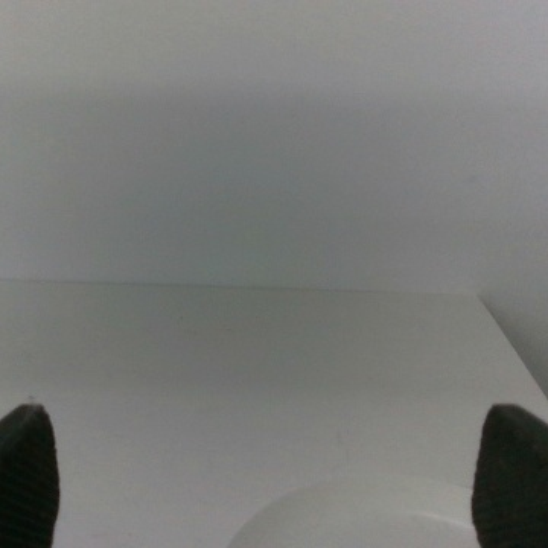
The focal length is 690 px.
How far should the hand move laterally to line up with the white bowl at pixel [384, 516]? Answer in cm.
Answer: Probably 7.5 centimetres to the right.
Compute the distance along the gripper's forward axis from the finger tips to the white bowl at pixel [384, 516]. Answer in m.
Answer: Roughly 0.204 metres.
